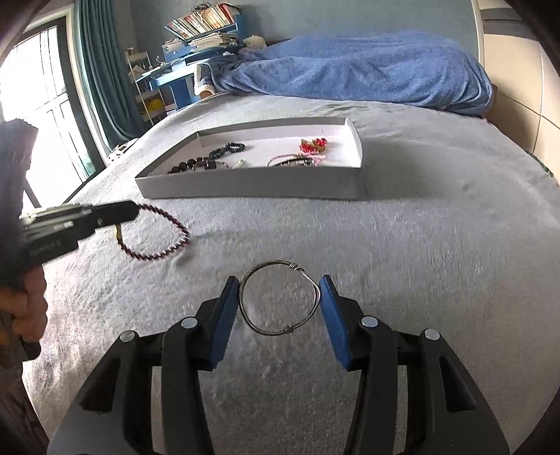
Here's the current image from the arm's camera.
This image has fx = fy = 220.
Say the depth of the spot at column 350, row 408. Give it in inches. 3.1 in, roughly.
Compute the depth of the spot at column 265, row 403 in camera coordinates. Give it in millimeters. I'd estimate 89 mm.
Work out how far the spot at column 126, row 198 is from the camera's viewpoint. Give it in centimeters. 29.5 cm or so.
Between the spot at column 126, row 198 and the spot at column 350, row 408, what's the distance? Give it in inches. It comes to 15.4 in.
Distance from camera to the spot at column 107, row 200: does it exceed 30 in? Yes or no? No.
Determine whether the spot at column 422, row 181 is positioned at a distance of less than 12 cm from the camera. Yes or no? No.
